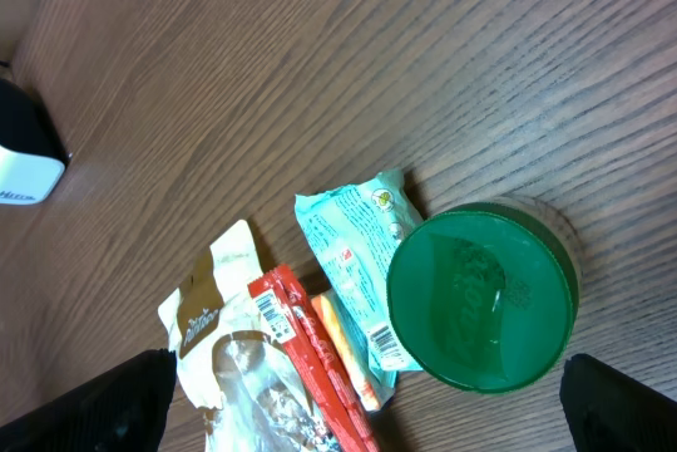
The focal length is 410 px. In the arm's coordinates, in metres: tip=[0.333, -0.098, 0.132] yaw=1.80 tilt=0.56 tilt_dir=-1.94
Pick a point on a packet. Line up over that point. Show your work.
Packet: at (357, 219)
Going straight down, the gripper lands at: (444, 305)
Gap right in the picture ~ -0.068 m
Gap up in the picture ~ 0.021 m
Picture right, in the arm's axes = (cos(yaw), sin(yaw)) = (cos(1.80), sin(1.80)) = (-0.227, 0.974)
Picture up, in the arm's axes = (-sin(yaw), cos(yaw)) = (-0.974, -0.227)
Move = gap right * picture right + gap up * picture up = -0.068 * (-0.227, 0.974) + 0.021 * (-0.974, -0.227) = (-0.005, -0.071) m
Target = tip + move = (0.333, -0.098) + (-0.005, -0.071) = (0.328, -0.169) m
Length of the move = sqrt((-0.005)**2 + (-0.071)**2) = 0.071 m
Lined up before the move (within 0.02 m)? 0.071 >= 0.02, so no
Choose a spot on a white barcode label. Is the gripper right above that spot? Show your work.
White barcode label: at (268, 305)
Going straight down, the gripper lands at: (444, 305)
Gap right in the picture ~ -0.125 m
Gap up in the picture ~ -0.034 m
Picture right, in the arm's axes = (cos(yaw), sin(yaw)) = (cos(1.80), sin(1.80)) = (-0.227, 0.974)
Picture up, in the arm's axes = (-sin(yaw), cos(yaw)) = (-0.974, -0.227)
Move = gap right * picture right + gap up * picture up = -0.125 * (-0.227, 0.974) + (-0.034) * (-0.974, -0.227) = (0.061, -0.114) m
Target = tip + move = (0.333, -0.098) + (0.061, -0.114) = (0.394, -0.212) m
Length of the move = sqrt(0.061**2 + (-0.114)**2) = 0.129 m
Lined up (within 0.02 m)? 0.129 >= 0.02, so no
